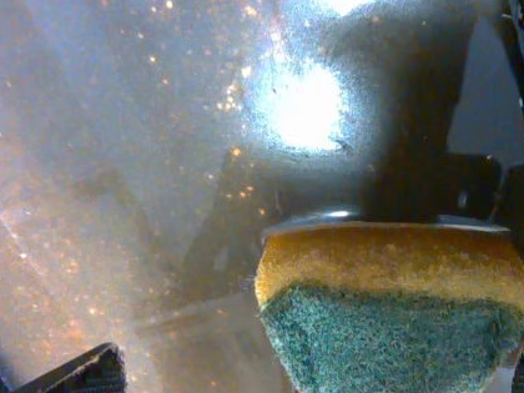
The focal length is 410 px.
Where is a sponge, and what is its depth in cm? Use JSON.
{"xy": [397, 301], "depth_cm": 7.6}
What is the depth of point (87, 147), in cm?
9.7
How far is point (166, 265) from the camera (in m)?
0.11
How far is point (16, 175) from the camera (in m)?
0.10
